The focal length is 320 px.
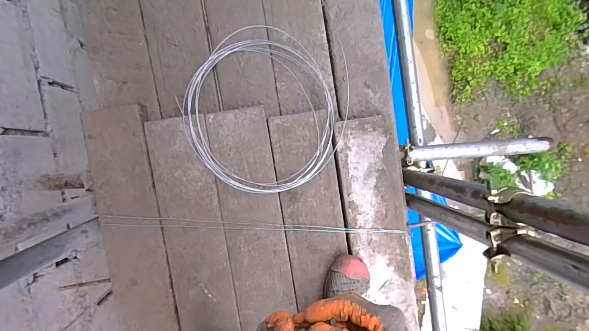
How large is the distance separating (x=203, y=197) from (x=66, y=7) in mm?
1198

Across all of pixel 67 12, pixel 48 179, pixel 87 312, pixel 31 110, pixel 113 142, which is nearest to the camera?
pixel 113 142

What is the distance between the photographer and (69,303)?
1081 millimetres

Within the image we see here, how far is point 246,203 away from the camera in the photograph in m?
0.82

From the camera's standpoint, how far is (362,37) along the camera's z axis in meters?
0.85

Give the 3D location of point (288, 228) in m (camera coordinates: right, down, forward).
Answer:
(-0.015, 0.166, 0.832)

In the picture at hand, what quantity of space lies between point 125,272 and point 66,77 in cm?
93.8

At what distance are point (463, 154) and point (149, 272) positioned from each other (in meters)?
0.94

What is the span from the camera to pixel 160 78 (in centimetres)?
85.5

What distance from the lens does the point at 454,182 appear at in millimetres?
677

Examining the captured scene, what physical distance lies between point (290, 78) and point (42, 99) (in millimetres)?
933

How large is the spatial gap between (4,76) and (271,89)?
84.0 cm

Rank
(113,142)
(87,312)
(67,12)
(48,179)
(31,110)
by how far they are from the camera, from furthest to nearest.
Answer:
1. (67,12)
2. (87,312)
3. (31,110)
4. (48,179)
5. (113,142)

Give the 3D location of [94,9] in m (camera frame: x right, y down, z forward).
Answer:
(-0.523, -0.407, 0.830)

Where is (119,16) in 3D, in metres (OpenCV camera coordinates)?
(-0.458, -0.390, 0.832)

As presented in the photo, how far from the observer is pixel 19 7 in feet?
3.52

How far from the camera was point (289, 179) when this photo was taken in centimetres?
82.1

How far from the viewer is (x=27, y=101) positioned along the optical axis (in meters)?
1.07

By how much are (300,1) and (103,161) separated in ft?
2.17

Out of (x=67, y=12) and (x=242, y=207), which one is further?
(x=67, y=12)

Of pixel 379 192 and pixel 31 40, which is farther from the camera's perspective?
pixel 31 40

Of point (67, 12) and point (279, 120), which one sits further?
point (67, 12)

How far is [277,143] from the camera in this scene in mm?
817
